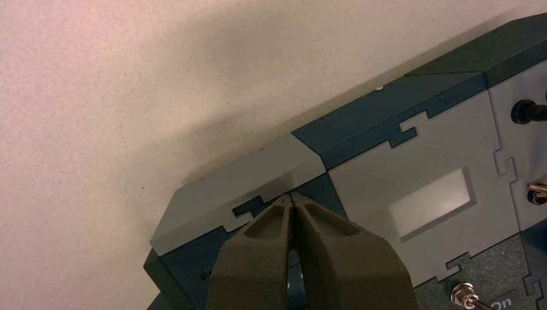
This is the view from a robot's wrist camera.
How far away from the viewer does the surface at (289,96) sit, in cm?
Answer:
21.9 cm.
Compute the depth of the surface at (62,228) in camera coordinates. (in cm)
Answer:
21.9 cm.
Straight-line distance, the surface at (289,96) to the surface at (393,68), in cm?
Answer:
8.8 cm.
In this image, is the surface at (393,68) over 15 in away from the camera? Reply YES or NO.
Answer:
NO.
